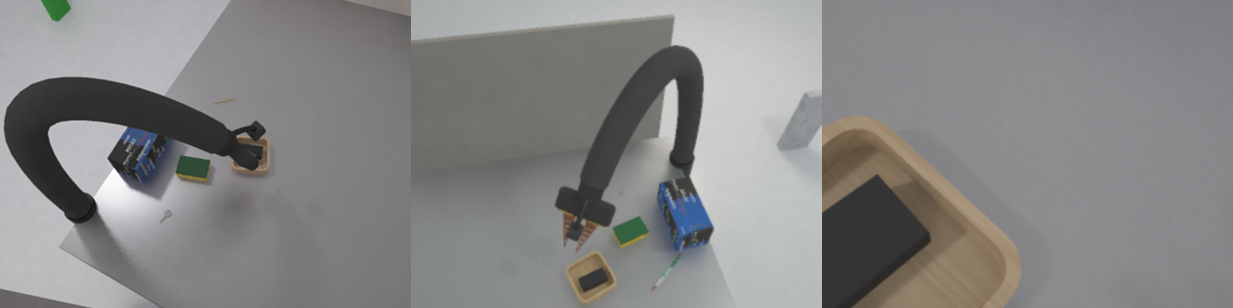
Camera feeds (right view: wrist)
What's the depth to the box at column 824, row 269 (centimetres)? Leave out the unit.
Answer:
15.8
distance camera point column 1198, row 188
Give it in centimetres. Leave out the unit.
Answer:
23.9
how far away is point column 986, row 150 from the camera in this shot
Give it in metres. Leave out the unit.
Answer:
0.221
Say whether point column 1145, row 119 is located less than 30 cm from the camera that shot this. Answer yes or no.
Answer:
yes
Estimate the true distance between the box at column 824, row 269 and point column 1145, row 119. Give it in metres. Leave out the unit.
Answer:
0.198
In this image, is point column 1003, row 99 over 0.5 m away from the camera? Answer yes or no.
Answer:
no
